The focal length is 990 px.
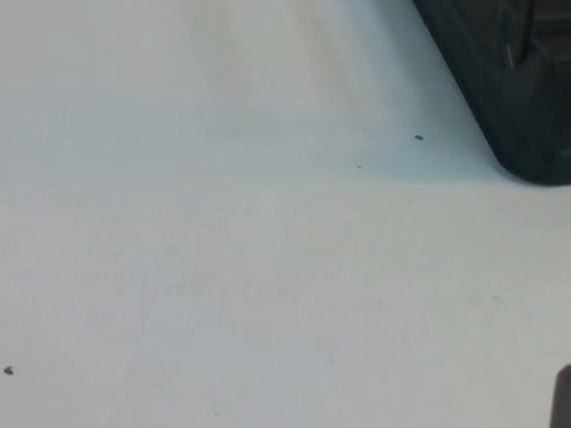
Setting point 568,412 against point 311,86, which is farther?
point 311,86

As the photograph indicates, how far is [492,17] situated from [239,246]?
0.429ft

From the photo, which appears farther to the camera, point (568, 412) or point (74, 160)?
point (74, 160)

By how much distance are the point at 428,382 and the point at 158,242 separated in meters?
0.108

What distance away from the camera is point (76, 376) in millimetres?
300

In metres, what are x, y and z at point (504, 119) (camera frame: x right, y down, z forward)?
(0.080, -0.035, 0.372)

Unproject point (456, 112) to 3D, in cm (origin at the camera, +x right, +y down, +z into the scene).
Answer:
(6.8, -4.0, 40.0)

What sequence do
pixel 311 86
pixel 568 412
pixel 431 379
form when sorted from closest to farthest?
pixel 568 412, pixel 431 379, pixel 311 86

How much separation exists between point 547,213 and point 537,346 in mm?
64

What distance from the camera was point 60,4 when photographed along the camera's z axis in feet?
1.554

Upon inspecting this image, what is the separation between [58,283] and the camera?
0.330m

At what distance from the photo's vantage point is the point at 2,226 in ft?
1.158

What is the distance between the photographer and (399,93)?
1.346 feet

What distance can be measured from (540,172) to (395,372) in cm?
10.9

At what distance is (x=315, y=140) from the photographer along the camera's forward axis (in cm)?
38.6

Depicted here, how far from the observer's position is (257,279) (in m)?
0.329

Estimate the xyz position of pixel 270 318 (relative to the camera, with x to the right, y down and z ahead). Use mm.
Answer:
(-5, 33, 315)

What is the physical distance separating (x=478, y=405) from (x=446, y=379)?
1.3 cm

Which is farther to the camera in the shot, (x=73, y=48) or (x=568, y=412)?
(x=73, y=48)

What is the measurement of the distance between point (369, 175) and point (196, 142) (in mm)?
69

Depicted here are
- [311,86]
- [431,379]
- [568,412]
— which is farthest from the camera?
[311,86]

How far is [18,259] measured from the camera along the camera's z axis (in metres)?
0.339

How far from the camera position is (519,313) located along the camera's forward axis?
1.028ft
